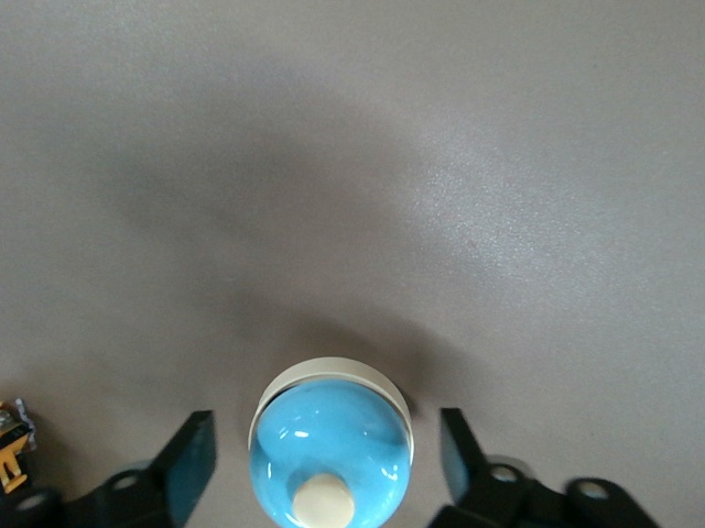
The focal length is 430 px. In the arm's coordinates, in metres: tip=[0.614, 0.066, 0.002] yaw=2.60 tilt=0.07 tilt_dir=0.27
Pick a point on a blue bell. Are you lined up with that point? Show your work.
Blue bell: at (329, 444)
Going straight down, the gripper lands at: (326, 420)
Error right in the picture ≈ 0.004 m
Error up in the picture ≈ 0.006 m, ignoring height (the point only appears below the landing spot because of the viewpoint)
Picture right, in the arm's axes = (cos(yaw), sin(yaw)) = (cos(2.60), sin(2.60)) = (-0.857, 0.516)
Picture up, in the arm's axes = (-sin(yaw), cos(yaw)) = (-0.516, -0.857)
Move = error right × picture right + error up × picture up = 0.004 × (-0.857, 0.516) + 0.006 × (-0.516, -0.857) = (-0.007, -0.003) m
Target = tip + move = (0.614, 0.066) + (-0.007, -0.003) = (0.607, 0.063) m
Distance to move = √((-0.007)² + (-0.003)²) = 0.008 m
Lined up (within 0.02 m)? 0.008 < 0.02, so yes
